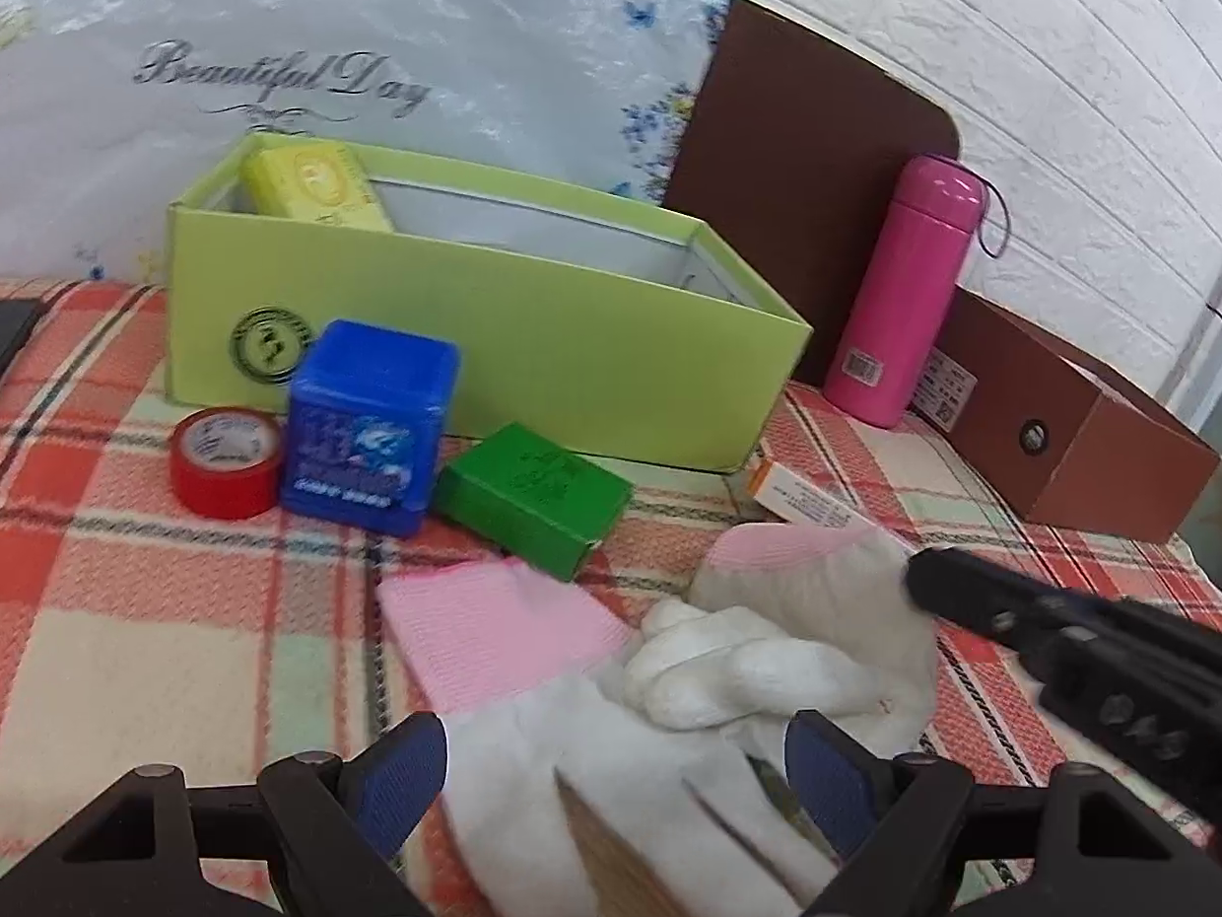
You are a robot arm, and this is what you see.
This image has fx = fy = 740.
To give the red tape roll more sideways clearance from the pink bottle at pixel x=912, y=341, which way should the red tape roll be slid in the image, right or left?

left

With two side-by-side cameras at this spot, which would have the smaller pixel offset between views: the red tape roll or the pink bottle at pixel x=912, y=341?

the pink bottle

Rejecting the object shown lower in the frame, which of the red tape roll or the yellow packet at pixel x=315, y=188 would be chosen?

the yellow packet

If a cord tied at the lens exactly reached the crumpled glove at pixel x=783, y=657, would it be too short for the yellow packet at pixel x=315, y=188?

yes

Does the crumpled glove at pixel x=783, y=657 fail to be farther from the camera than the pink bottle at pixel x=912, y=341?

yes

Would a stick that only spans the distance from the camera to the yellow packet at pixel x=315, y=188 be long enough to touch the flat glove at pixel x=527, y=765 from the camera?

yes

